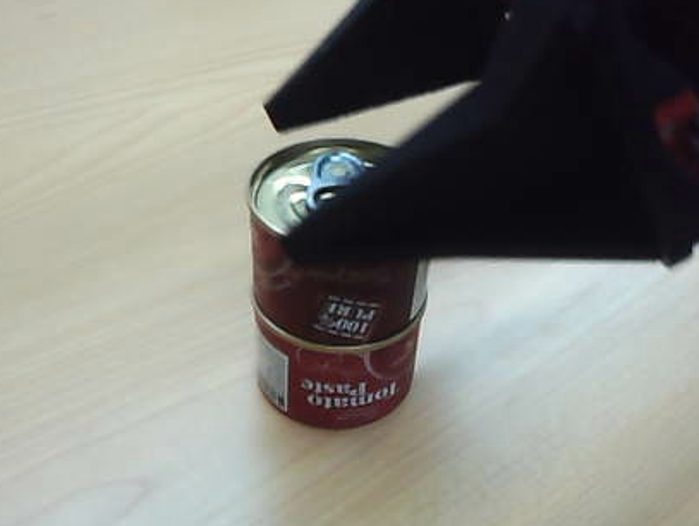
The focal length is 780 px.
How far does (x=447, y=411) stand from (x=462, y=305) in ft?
0.178

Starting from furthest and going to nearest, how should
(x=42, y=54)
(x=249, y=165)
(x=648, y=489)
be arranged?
(x=42, y=54)
(x=249, y=165)
(x=648, y=489)

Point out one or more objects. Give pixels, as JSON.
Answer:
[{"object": "pull ring", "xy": [334, 174]}]

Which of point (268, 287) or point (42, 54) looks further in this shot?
point (42, 54)

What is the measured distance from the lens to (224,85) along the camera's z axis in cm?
42.6

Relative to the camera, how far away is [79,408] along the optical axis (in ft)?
0.805

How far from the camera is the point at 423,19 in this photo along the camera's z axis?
23.8cm

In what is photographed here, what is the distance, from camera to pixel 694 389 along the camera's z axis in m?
0.264

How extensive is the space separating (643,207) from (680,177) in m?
0.013

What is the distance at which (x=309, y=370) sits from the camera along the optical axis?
0.741ft

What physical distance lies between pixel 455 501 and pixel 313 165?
0.347ft

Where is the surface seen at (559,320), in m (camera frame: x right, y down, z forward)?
(0.077, 0.021, 0.288)

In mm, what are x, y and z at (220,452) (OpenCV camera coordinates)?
(-39, 58, 234)

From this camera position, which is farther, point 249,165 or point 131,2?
point 131,2

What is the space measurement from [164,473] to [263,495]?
1.22 inches

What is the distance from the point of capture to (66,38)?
464mm

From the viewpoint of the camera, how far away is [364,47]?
0.238 m

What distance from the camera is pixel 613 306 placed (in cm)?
29.6
